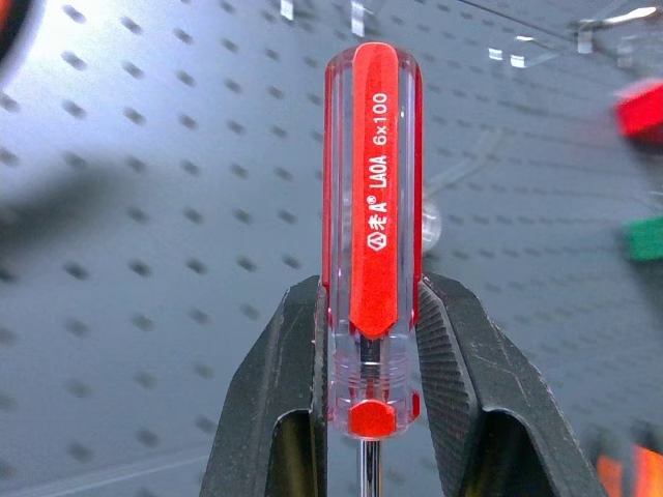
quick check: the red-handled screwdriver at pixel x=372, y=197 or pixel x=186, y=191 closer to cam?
Looking at the red-handled screwdriver at pixel x=372, y=197 and pixel x=186, y=191, the camera sits closer to the red-handled screwdriver at pixel x=372, y=197.
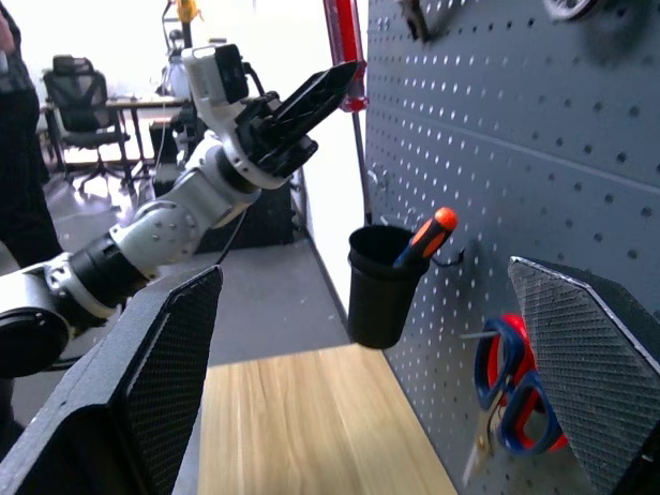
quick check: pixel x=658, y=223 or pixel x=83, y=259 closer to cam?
Looking at pixel x=658, y=223 and pixel x=83, y=259, the camera sits closer to pixel x=658, y=223.
